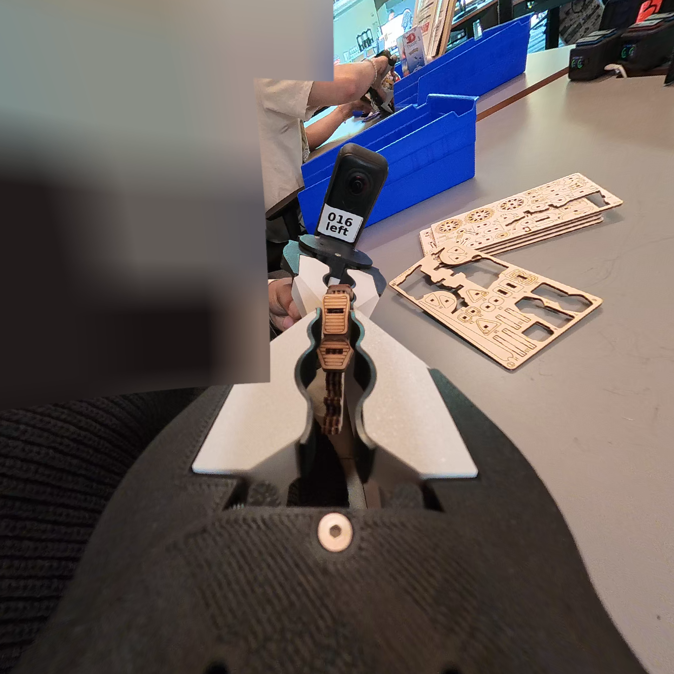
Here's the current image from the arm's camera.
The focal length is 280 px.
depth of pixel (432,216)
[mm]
The depth is 424 millimetres.
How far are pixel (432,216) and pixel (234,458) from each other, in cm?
The distance is about 44.6 centimetres.
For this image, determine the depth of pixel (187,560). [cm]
It's roughly 4.6 centimetres from the lens.
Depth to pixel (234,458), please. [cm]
It's about 6.6 centimetres away.
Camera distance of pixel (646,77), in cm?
43.7 centimetres, roughly.
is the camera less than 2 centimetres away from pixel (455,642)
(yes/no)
no
